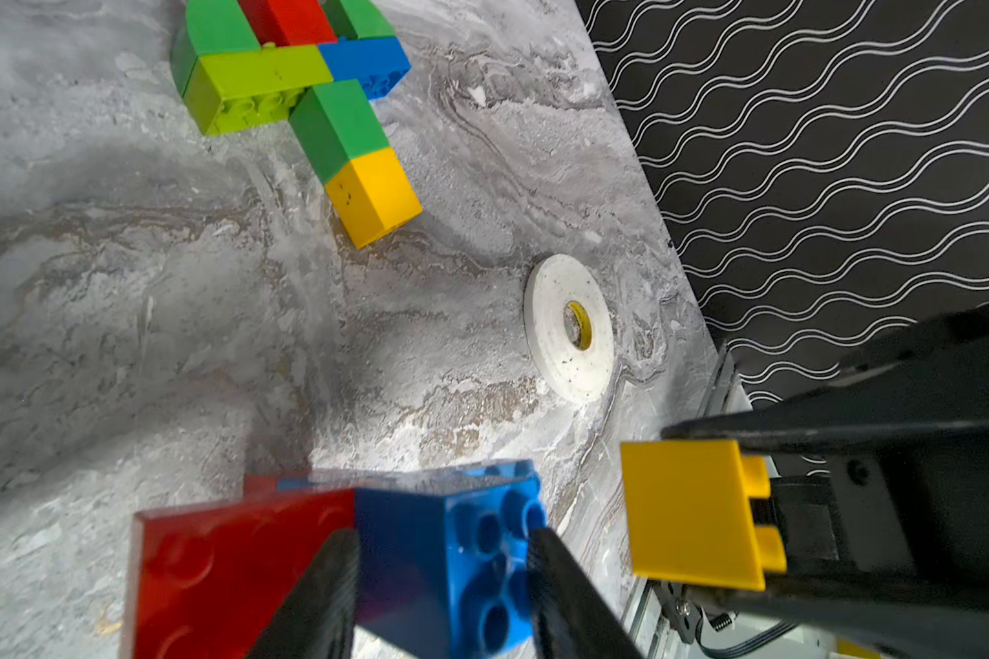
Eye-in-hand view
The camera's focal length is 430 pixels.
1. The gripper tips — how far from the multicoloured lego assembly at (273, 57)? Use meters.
0.216 meters
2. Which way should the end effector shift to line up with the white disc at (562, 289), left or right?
Right
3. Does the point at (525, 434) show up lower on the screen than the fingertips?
No
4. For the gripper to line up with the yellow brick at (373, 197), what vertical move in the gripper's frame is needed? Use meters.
0.034 meters up
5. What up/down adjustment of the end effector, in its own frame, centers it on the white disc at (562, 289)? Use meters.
0.064 meters down
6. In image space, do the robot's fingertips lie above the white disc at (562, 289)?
No
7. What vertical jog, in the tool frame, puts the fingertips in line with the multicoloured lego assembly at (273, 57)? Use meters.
0.095 meters up
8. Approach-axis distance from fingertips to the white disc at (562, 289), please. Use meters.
0.277 meters
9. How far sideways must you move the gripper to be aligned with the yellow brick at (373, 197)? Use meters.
0.039 meters left
